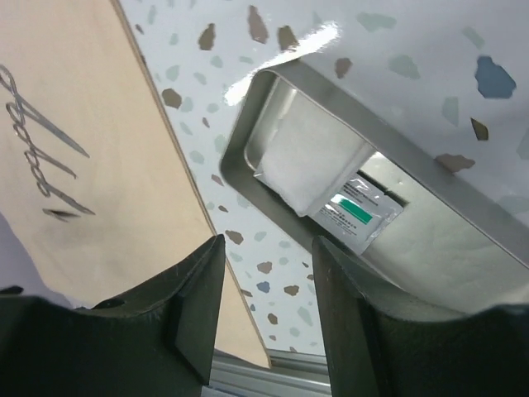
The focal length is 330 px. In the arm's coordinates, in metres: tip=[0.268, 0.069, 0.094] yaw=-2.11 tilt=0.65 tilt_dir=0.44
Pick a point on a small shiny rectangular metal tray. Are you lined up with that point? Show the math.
Small shiny rectangular metal tray: pixel (395, 150)
Spot straight below the gripper: (326, 186)
Gap right in the picture ~ 0.037 m
Gap up in the picture ~ 0.032 m
Picture right, in the arm's axes = (cos(yaw), sin(yaw)) = (cos(-2.11), sin(-2.11)) = (-0.513, -0.858)
Picture up, in the arm's axes = (-sin(yaw), cos(yaw)) = (0.858, -0.513)
Move = gap right * picture right + gap up * picture up = 0.037 * (-0.513, -0.858) + 0.032 * (0.858, -0.513) = (0.008, -0.048) m
Goal = tip + move = (0.268, 0.069) + (0.008, -0.048) = (0.276, 0.021) m
Length of the move = sqrt(0.008**2 + (-0.048)**2) = 0.049 m
Lined up (within 0.02 m)? 0.049 >= 0.02, so no
